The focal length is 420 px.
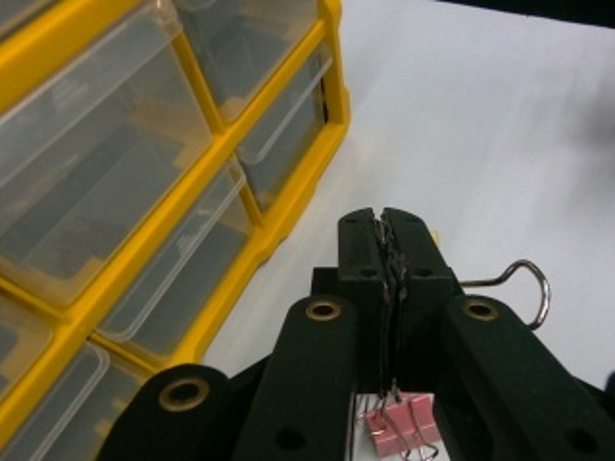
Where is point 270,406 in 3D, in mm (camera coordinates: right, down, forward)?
(-5, 23, 54)

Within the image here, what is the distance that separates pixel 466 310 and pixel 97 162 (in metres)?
0.161

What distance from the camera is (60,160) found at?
0.163 m

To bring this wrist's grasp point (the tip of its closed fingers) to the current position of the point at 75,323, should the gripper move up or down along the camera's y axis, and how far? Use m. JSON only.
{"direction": "down", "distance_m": 0.033}

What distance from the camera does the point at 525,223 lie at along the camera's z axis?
1.032ft

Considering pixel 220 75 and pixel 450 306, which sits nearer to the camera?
pixel 450 306

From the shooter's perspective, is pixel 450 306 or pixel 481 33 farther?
pixel 481 33

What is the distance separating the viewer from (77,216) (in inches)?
7.02

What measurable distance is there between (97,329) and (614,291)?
1.053 ft

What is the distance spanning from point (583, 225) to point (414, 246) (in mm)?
285

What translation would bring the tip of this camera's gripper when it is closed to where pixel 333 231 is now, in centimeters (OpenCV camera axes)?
(0.3, -0.7, 22.3)

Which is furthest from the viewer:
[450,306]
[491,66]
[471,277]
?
[491,66]

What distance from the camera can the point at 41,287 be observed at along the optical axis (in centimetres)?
17.4

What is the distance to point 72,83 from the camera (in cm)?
14.9

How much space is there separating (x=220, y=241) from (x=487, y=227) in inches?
7.93

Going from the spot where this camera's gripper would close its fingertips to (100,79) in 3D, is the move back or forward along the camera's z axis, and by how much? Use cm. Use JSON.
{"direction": "forward", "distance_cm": 4.3}

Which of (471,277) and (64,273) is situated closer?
(64,273)

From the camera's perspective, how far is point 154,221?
21.3cm

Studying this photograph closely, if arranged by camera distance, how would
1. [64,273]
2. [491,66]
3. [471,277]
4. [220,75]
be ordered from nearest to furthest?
1. [64,273]
2. [220,75]
3. [471,277]
4. [491,66]

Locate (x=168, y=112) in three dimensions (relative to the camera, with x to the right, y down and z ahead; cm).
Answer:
(-6.5, -5.6, 20.1)

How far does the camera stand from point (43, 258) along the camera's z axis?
170 mm

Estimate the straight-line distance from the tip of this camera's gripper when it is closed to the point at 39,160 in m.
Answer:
0.126

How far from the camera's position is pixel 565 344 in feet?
0.859

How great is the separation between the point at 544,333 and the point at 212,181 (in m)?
0.235

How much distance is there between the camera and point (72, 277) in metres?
0.185

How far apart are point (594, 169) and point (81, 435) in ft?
1.331

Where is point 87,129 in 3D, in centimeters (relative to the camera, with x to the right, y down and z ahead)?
(-8.5, -3.9, 16.8)
